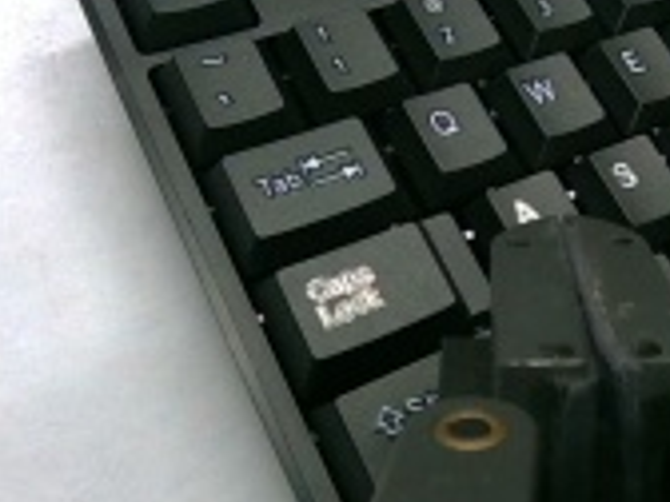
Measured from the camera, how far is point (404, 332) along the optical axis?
119mm

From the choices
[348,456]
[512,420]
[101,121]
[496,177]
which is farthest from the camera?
[101,121]

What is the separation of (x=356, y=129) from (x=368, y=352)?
35 mm

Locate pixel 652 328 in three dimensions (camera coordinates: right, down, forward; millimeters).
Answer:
(29, 7, 76)

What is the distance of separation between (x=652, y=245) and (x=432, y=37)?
4.9 centimetres

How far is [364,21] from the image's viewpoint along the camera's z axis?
140 mm

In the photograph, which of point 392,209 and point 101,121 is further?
point 101,121

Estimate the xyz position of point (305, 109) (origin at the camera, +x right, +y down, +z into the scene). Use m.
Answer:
(-0.004, -0.022, 0.138)

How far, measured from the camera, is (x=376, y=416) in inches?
4.44

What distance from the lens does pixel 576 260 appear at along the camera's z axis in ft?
0.295

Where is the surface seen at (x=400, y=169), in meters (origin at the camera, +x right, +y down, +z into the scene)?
(0.011, -0.013, 0.137)

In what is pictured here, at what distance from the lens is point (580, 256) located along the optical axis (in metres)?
0.090

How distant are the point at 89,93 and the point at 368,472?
0.085 m

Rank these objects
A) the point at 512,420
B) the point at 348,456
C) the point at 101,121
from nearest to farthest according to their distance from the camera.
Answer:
the point at 512,420 → the point at 348,456 → the point at 101,121

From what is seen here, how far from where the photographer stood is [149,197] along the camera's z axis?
148 millimetres

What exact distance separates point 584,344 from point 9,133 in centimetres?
10.8

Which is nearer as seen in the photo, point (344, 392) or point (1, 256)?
point (344, 392)

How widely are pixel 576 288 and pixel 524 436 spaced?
24 millimetres

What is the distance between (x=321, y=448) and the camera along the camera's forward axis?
0.115m

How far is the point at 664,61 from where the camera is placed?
142mm

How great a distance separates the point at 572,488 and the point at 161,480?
0.069 metres

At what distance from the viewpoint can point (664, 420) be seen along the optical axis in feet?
0.234
